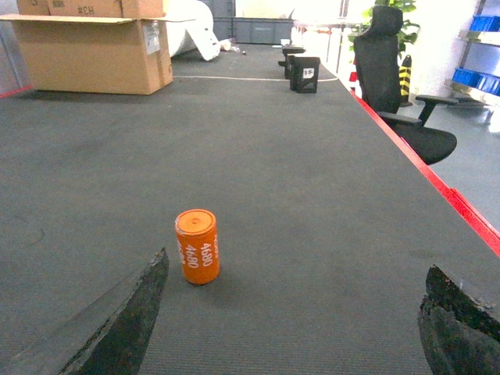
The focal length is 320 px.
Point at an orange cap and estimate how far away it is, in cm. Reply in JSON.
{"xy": [197, 246], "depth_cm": 34.2}
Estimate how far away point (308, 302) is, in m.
0.358
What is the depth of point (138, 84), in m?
1.121
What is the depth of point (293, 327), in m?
0.331
